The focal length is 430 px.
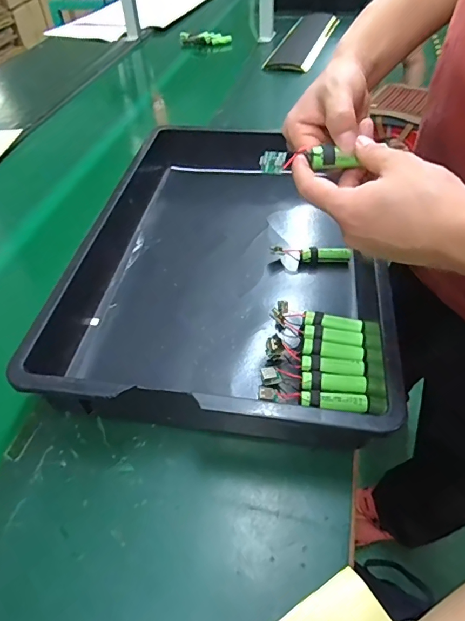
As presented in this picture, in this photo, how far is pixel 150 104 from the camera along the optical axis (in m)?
1.551

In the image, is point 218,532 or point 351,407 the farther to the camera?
point 351,407

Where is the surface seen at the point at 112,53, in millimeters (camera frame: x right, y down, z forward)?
(-400, -856, 1441)

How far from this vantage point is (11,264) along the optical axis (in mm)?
694

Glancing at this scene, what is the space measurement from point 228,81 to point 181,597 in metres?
1.457

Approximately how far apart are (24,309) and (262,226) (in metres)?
0.402

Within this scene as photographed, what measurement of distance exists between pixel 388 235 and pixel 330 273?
0.270 metres

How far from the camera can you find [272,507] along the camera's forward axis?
0.376m

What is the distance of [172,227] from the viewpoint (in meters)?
0.682

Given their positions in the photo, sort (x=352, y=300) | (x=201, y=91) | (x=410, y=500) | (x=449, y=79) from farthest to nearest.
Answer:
(x=201, y=91), (x=410, y=500), (x=352, y=300), (x=449, y=79)

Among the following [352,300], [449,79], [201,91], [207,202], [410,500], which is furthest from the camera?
[201,91]

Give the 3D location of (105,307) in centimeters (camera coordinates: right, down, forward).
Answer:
(-16.4, -0.3, 54.8)

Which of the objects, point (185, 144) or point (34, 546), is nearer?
point (34, 546)

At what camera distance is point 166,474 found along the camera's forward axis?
0.401m

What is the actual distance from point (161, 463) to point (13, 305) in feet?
1.359

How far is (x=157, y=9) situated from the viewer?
5.804ft

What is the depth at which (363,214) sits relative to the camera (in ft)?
1.066

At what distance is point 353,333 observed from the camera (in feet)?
1.612

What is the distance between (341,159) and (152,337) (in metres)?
0.286

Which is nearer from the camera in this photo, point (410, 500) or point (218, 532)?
point (218, 532)

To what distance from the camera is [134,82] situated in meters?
1.498

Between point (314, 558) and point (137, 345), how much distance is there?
286mm

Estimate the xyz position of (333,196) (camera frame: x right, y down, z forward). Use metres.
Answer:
(0.079, -0.089, 0.338)
